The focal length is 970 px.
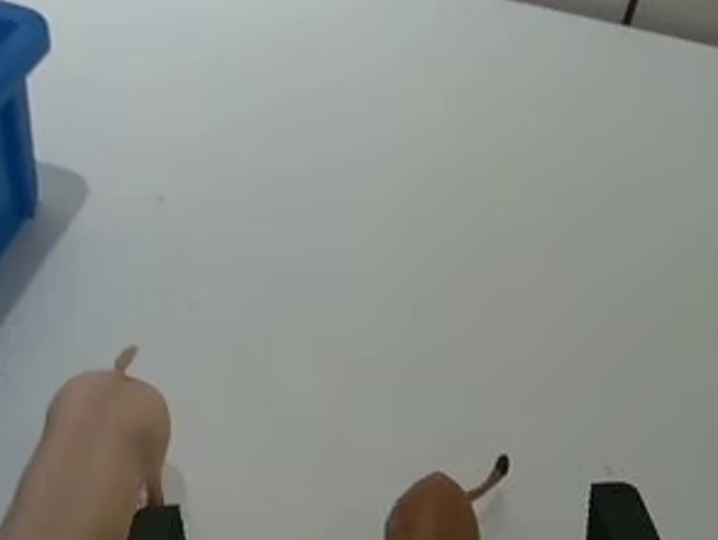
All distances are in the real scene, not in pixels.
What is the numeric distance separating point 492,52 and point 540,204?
11.3 centimetres

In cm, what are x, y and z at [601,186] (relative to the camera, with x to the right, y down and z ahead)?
(10.4, -3.6, 41.2)

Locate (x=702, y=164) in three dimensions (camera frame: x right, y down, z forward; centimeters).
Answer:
(15.4, -4.7, 43.1)

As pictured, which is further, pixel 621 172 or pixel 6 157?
pixel 621 172

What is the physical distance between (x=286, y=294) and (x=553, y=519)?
12.2 centimetres

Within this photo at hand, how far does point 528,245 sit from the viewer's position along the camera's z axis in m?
0.381

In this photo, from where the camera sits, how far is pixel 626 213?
1.319 feet

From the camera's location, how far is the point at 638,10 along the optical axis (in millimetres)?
514

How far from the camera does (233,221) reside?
373 mm

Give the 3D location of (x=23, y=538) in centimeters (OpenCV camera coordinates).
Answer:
(-7.4, 6.0, 21.2)

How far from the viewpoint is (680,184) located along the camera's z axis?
419 mm

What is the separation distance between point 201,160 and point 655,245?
0.188 m

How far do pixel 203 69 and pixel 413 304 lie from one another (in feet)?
0.542

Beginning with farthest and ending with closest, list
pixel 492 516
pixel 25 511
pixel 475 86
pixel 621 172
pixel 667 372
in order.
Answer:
1. pixel 475 86
2. pixel 621 172
3. pixel 667 372
4. pixel 492 516
5. pixel 25 511

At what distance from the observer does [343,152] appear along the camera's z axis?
0.410 metres

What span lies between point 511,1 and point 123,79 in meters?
0.215

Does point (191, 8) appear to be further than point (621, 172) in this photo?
Yes

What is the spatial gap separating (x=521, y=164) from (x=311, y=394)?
0.518ft

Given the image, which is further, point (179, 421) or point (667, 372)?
point (667, 372)

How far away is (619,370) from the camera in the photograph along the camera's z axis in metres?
0.339

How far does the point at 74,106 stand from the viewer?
41.2cm

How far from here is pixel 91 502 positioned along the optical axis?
8.71 inches

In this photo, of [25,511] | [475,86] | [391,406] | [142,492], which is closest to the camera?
[25,511]
